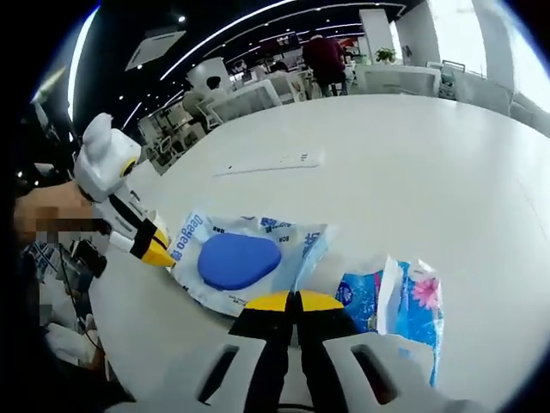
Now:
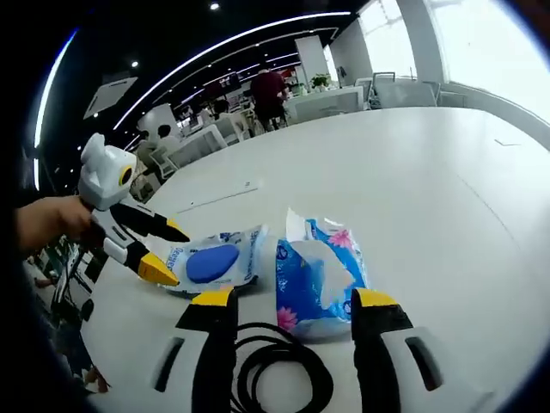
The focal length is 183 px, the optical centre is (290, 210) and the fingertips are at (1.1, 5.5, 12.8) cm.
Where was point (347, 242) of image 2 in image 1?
[434, 299]
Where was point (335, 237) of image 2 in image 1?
[421, 288]
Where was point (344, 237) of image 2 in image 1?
[431, 291]
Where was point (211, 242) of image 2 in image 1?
[247, 225]
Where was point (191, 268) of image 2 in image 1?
[206, 261]
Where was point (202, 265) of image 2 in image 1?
[225, 262]
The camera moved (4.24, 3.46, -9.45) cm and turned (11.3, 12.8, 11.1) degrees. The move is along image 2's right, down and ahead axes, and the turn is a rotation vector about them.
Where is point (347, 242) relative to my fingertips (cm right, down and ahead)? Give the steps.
Same point in image 1: (434, 299)
Lens distortion: too large to triangulate
Depth by eye: about 22.7 cm
Right of the camera: about 7.5 cm
Down from the camera: about 4.1 cm
From the fingertips = (right, down, depth) - fingertips = (7.5, 4.1, 22.7) - (1.1, 5.5, 12.8) = (6.4, -1.4, 9.9) cm
If I closed now, would that point be between the fingertips? no
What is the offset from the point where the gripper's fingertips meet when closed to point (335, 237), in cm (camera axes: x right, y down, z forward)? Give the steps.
Same point in image 1: (421, 288)
Lens distortion: too large to triangulate
Depth by eye: about 23.5 cm
Right of the camera: about 6.0 cm
Down from the camera: about 3.6 cm
From the fingertips = (right, down, depth) - fingertips = (6.0, 3.6, 23.5) - (1.1, 5.5, 12.8) = (4.9, -1.9, 10.7) cm
If I closed now, would that point be between the fingertips? no
